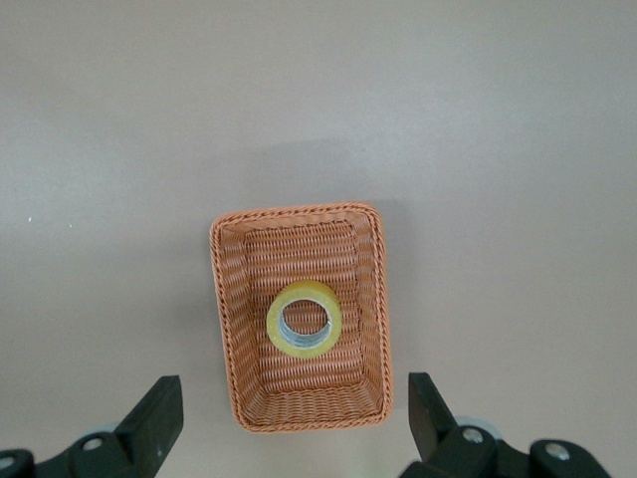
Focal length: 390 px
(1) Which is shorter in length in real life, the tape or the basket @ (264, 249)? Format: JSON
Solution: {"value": "tape"}
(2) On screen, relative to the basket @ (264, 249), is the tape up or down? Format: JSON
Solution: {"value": "down"}
